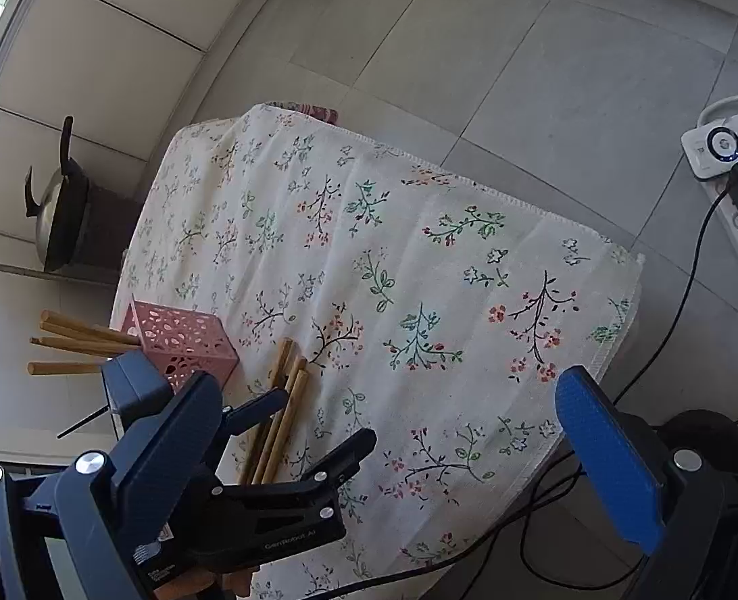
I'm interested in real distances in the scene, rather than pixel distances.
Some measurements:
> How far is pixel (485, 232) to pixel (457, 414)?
4 inches
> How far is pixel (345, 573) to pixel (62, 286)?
49 inches
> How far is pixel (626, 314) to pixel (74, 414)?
40 inches
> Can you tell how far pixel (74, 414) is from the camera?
30 inches
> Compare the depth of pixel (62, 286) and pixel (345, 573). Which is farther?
Pixel (62, 286)
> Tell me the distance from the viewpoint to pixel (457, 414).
9 inches
